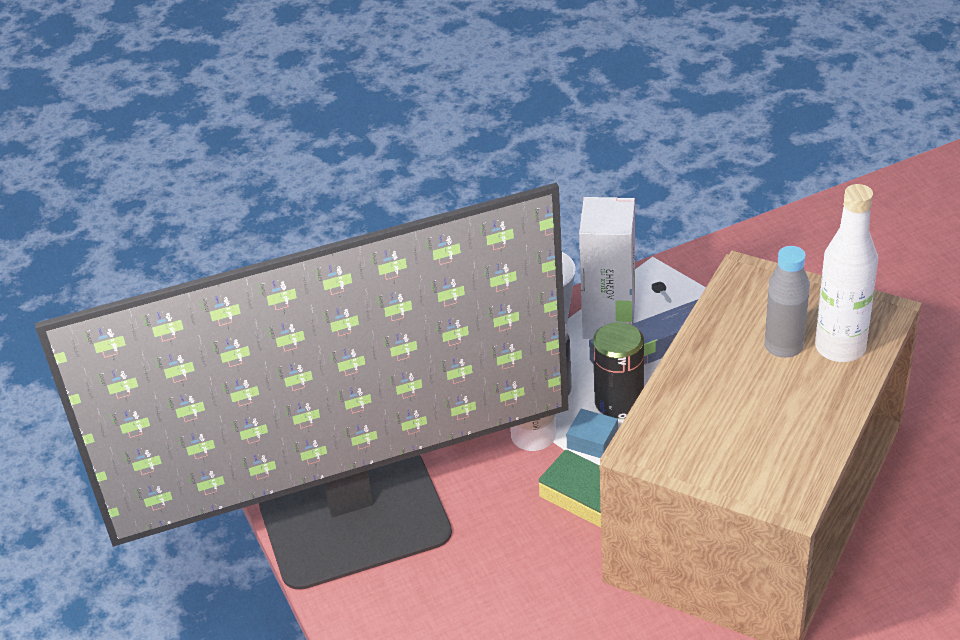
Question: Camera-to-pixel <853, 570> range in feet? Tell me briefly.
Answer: Pixel <853, 570> appears at a camera distance of 6 ft.

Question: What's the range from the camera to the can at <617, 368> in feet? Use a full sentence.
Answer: The distance from the camera to the can at <617, 368> comes out to 7 ft.

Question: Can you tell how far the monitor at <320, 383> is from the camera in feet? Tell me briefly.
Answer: The depth of the monitor at <320, 383> is 6 ft.

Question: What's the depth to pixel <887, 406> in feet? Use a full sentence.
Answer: The distance from the camera to pixel <887, 406> comes out to 7 ft.

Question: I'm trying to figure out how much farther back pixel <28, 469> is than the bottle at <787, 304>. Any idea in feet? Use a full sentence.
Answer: From the camera, pixel <28, 469> is more distant than the bottle at <787, 304> by 4 ft.

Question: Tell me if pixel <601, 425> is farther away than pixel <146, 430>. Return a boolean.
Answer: true

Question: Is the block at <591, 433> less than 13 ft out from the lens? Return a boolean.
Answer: true

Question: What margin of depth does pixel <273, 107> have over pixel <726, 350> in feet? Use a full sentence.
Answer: The additional distance from the camera to pixel <273, 107>, beyond pixel <726, 350>, is 6 ft.

